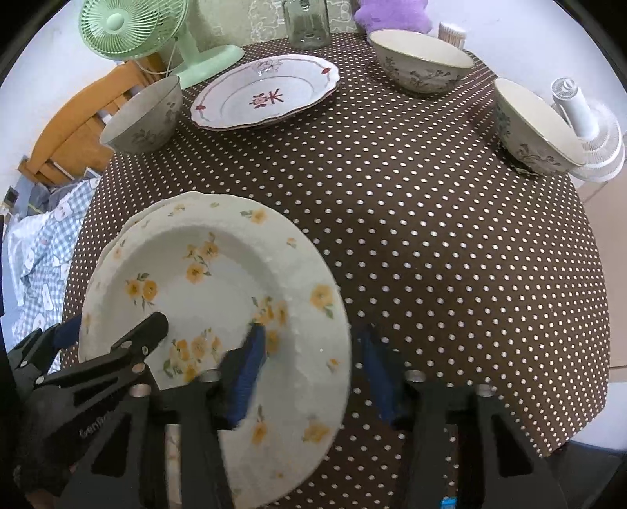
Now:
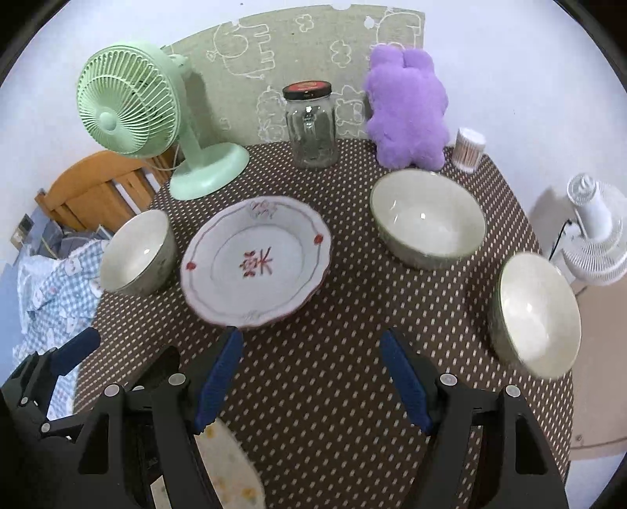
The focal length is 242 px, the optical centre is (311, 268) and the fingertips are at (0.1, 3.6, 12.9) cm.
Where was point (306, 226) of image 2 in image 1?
[312, 67]
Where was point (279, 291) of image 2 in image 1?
[292, 108]
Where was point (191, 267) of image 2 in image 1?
[200, 108]
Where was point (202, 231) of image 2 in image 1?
[210, 87]
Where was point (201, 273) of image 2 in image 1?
[211, 112]
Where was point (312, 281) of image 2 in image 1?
[325, 88]
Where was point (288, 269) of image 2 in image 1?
[299, 96]
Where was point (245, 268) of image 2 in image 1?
[256, 103]
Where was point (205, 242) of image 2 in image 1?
[212, 93]
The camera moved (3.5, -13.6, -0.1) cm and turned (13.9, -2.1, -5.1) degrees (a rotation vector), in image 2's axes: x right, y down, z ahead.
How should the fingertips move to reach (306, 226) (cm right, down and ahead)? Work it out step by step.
In image 1: (312, 67)
Lens distortion: too large to triangulate
Depth ≈ 27.1 cm
Right of the camera = (x - centre x) × depth / focal length = (306 - 311) × 27.1 / 242 = -0.6 cm
Down from the camera = (y - centre y) × depth / focal length = (226 - 268) × 27.1 / 242 = -4.7 cm
Offset = (right, down, depth) - fingertips = (-0.6, -4.7, 27.1) - (0.1, 3.6, 12.9) = (-0.7, -8.3, 14.2) cm
If I closed now, would that point be between the fingertips? no
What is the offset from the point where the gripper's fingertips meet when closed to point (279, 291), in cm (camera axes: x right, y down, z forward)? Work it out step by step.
In image 1: (292, 108)
Lens distortion: too large to triangulate
Depth ≈ 25.0 cm
Right of the camera = (x - centre x) × depth / focal length = (279 - 311) × 25.0 / 242 = -3.3 cm
Down from the camera = (y - centre y) × depth / focal length = (291 - 268) × 25.0 / 242 = 2.4 cm
Offset = (right, down, depth) - fingertips = (-3.3, 2.4, 25.0) - (0.1, 3.6, 12.9) = (-3.4, -1.2, 12.1) cm
If I closed now, would that point be between the fingertips? no
